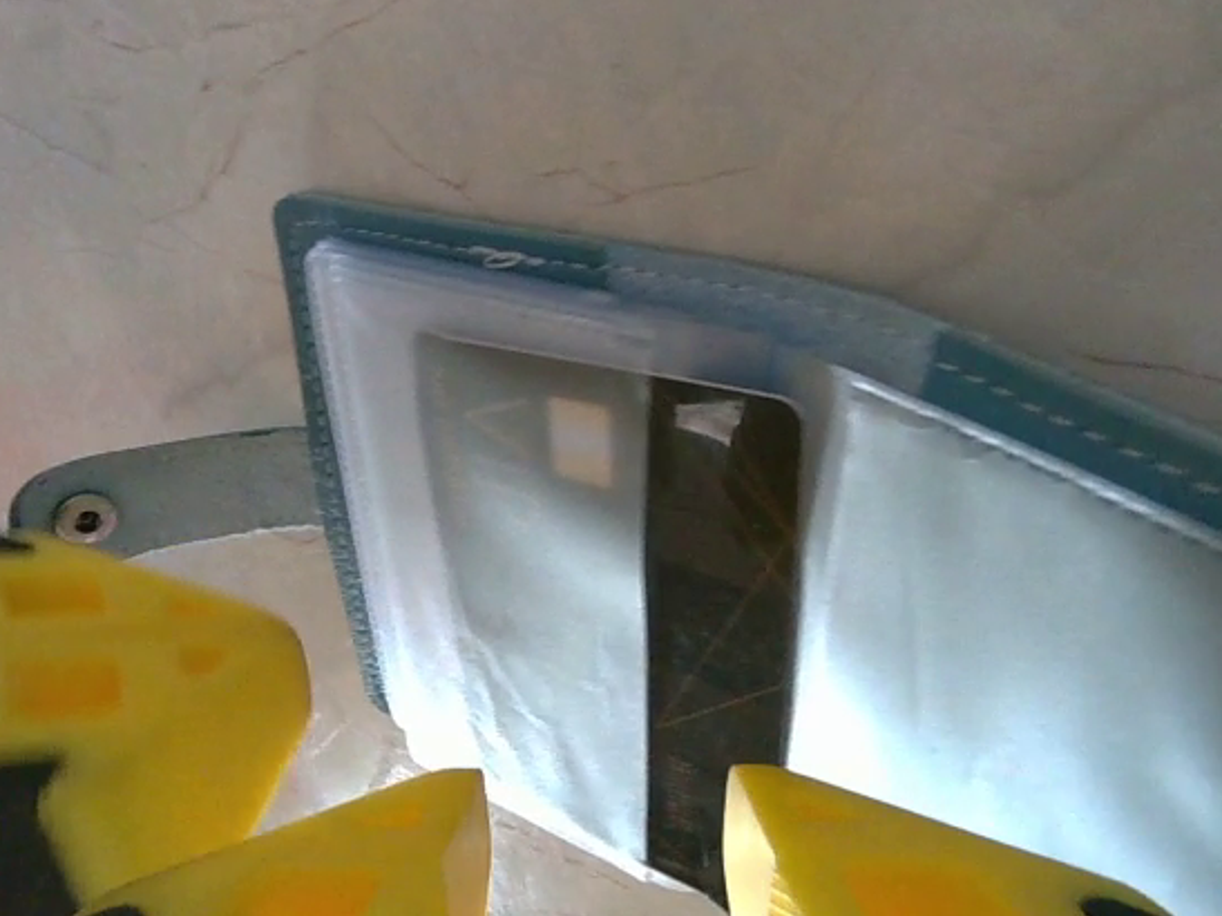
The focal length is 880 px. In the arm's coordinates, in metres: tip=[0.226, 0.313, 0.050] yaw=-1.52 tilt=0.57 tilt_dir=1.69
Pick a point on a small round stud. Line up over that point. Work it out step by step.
Small round stud: at (86, 519)
Where the gripper would land: (712, 673)
Offset right in the picture ≈ -0.108 m
Offset up in the picture ≈ -0.001 m
Picture right, in the arm's axes = (cos(yaw), sin(yaw)) = (cos(-1.52), sin(-1.52)) = (0.051, -0.999)
Picture up, in the arm's axes = (-sin(yaw), cos(yaw)) = (0.999, 0.051)
Move = offset right · picture right + offset up · picture up = -0.108 · (0.051, -0.999) + (-0.001) · (0.999, 0.051) = (-0.007, 0.108) m
Goal = tip + move = (0.226, 0.313) + (-0.007, 0.108) = (0.219, 0.421) m
Length of the move = √((-0.007)² + 0.108²) = 0.108 m
Already lined up (within 0.02 m)? 0.108 ≥ 0.02, so no
